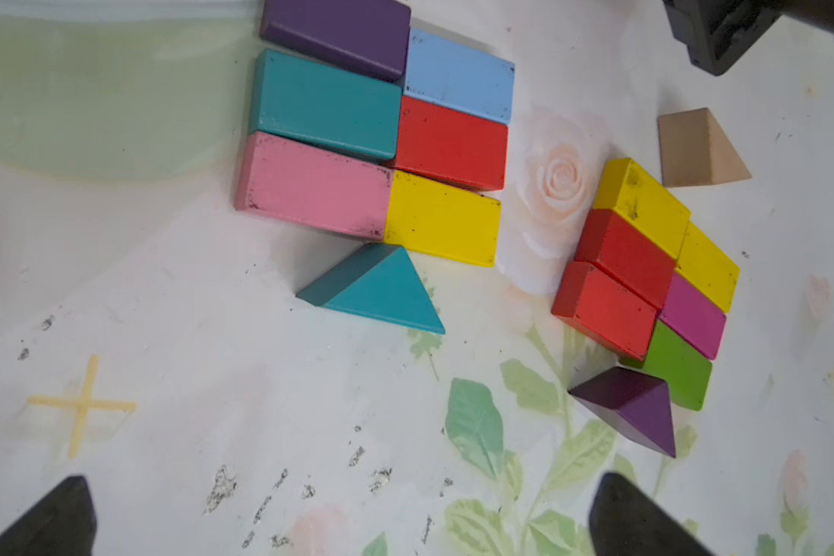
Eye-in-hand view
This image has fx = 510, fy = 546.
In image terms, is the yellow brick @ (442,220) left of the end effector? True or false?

False.

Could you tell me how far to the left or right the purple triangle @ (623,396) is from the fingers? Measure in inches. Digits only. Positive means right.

5.6

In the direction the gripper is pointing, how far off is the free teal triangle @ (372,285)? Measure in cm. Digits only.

9.8

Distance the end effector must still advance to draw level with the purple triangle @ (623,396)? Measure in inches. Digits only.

5.2

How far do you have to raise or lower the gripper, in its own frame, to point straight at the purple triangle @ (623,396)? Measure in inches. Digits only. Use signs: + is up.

-4.1

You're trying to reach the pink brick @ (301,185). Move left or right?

left

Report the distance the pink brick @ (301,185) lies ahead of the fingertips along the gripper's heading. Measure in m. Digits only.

0.117

